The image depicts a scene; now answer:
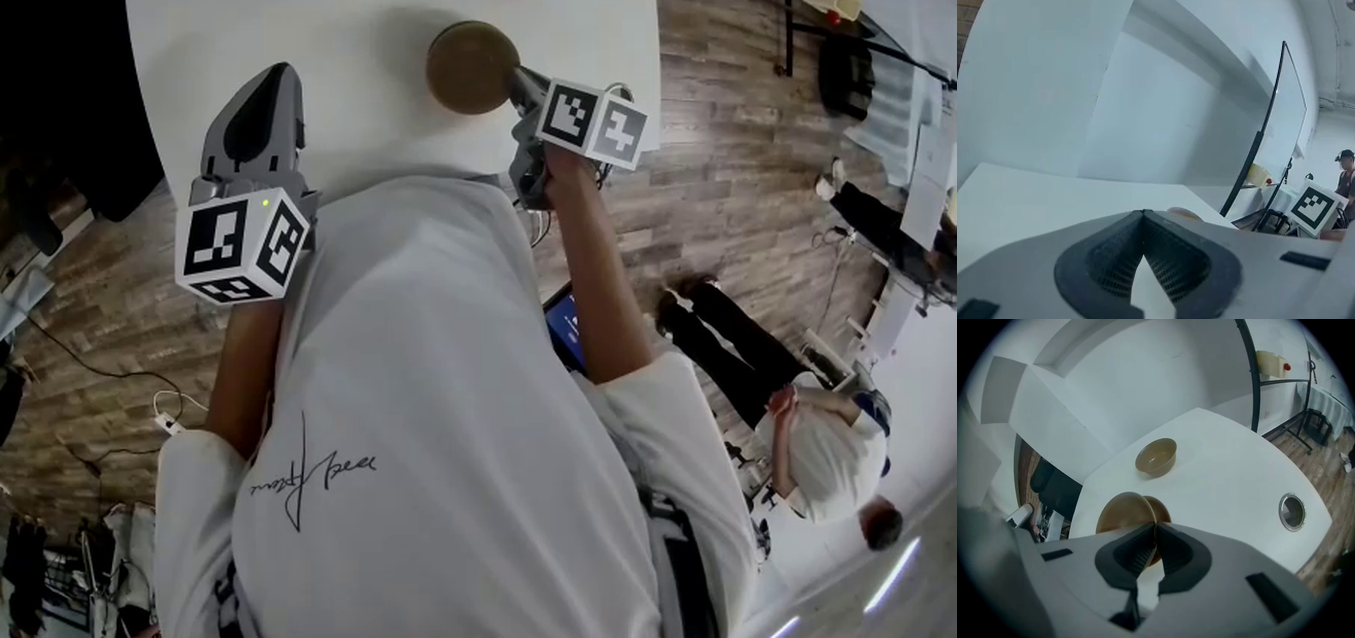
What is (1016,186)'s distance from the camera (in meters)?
0.287

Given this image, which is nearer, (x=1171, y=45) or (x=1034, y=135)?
(x=1034, y=135)

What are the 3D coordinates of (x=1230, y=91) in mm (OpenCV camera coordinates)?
(507, -442, 936)

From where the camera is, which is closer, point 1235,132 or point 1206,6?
point 1206,6

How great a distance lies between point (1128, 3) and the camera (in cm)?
31.3

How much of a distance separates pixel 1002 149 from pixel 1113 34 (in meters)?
0.458

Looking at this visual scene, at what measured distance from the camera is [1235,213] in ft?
6.132

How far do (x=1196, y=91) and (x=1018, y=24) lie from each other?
821mm

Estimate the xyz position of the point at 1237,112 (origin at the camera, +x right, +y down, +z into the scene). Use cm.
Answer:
(61.3, -33.2, 106.9)

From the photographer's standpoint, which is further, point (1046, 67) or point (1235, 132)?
point (1235, 132)

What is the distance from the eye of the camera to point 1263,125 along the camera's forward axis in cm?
73.4

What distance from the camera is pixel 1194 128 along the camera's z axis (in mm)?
895

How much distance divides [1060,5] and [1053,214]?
0.518 meters

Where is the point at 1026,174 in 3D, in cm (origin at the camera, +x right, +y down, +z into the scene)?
(-35.1, 5.3, 34.3)

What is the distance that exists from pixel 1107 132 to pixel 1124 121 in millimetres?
89

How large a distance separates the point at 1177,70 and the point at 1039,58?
1.981 feet

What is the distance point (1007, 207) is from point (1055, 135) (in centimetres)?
22.5

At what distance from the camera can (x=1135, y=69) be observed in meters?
0.576

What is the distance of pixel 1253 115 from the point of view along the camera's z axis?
122.1 centimetres

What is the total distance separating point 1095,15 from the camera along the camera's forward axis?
0.288 m

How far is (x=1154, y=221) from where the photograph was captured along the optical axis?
0.100 metres

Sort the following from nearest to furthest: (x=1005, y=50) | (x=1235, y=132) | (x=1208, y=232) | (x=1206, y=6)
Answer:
1. (x=1208, y=232)
2. (x=1005, y=50)
3. (x=1206, y=6)
4. (x=1235, y=132)

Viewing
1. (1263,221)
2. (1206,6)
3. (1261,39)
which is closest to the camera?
(1206,6)
